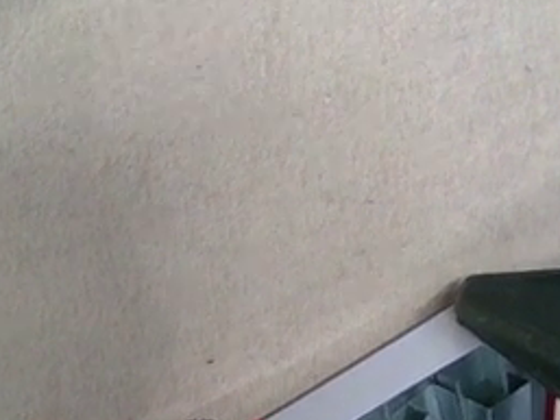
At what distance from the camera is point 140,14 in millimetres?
144

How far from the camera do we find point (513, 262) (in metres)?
0.208

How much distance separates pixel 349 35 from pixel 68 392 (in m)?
0.078

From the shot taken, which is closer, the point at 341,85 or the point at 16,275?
the point at 16,275

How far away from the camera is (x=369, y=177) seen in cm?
17.8

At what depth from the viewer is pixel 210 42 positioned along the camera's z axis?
0.152 metres

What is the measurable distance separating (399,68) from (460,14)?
18mm

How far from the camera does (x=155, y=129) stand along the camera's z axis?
0.488ft

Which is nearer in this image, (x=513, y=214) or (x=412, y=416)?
(x=412, y=416)

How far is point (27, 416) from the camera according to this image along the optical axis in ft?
0.472

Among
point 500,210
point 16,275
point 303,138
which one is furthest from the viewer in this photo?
point 500,210

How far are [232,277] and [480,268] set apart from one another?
6.3 centimetres

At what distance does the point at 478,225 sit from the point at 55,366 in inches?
3.75

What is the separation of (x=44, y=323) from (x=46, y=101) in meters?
0.034

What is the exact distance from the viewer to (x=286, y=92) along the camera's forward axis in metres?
0.163

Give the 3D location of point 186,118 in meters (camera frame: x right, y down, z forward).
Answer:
(-0.015, -0.015, 0.152)

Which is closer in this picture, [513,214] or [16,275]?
[16,275]

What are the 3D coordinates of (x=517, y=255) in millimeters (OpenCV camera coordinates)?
(50, 10, 208)

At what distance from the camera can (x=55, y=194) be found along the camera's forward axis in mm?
140

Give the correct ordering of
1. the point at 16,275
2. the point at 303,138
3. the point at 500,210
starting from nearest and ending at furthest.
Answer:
the point at 16,275
the point at 303,138
the point at 500,210

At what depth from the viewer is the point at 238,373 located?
16.8 cm

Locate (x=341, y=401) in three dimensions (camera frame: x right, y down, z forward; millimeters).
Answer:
(11, 36, 174)
